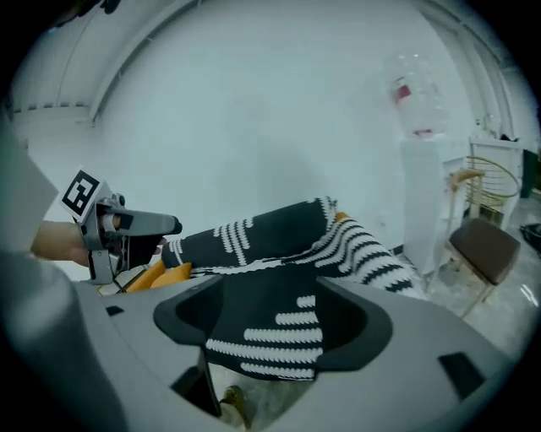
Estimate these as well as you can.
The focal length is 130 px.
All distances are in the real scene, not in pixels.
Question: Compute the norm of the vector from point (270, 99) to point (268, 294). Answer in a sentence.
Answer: The direct distance between point (270, 99) and point (268, 294) works out to 100.6 centimetres.

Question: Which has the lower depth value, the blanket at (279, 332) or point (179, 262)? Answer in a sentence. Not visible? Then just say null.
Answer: Weighing the blanket at (279, 332) against point (179, 262) for camera distance, the nearer is the blanket at (279, 332).

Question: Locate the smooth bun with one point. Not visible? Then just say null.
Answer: null

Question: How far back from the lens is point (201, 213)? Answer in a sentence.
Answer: The distance between the lens and point (201, 213) is 89.9 centimetres.

